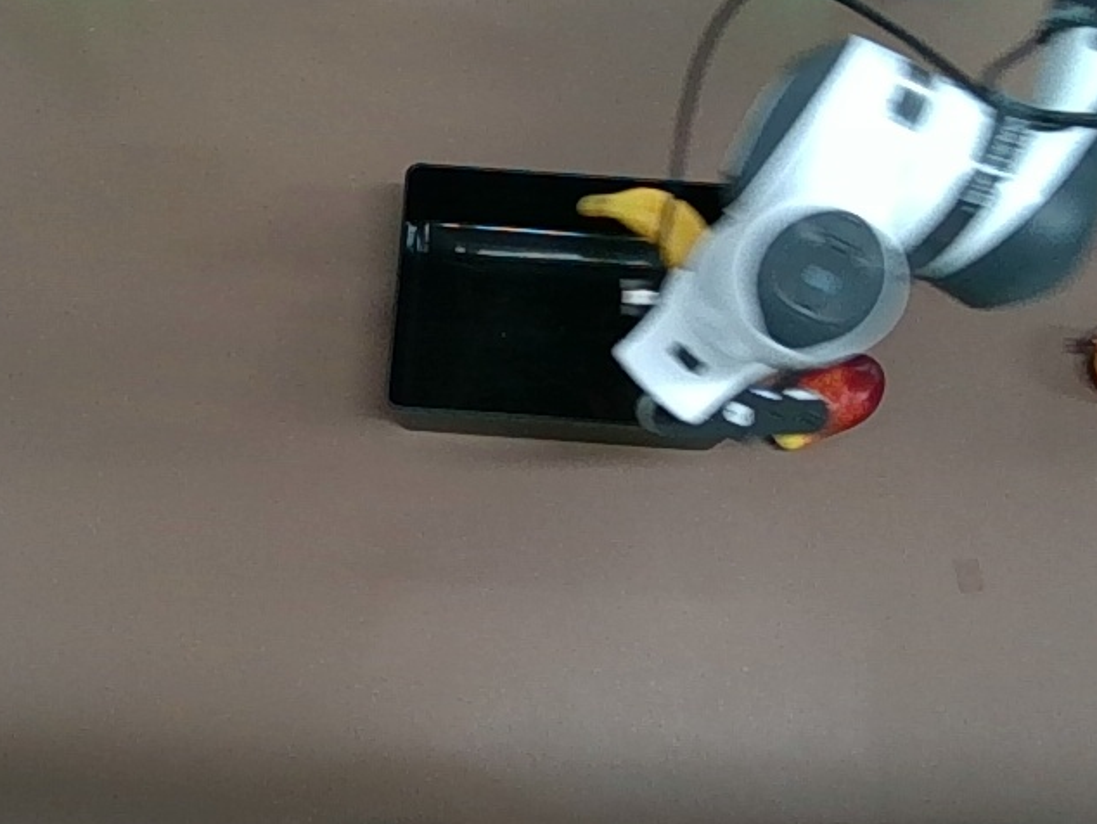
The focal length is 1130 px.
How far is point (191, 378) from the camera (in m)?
1.106
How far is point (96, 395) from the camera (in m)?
1.103
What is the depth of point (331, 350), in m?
1.118
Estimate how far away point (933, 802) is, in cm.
97.9
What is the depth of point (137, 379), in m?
1.105
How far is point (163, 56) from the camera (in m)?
1.225
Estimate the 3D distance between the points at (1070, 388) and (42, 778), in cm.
103.0
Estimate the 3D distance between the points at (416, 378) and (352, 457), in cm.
10.0
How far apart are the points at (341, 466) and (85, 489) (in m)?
0.243
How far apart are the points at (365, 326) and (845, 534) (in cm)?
49.8
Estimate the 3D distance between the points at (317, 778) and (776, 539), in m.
0.471
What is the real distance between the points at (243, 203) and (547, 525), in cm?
45.2
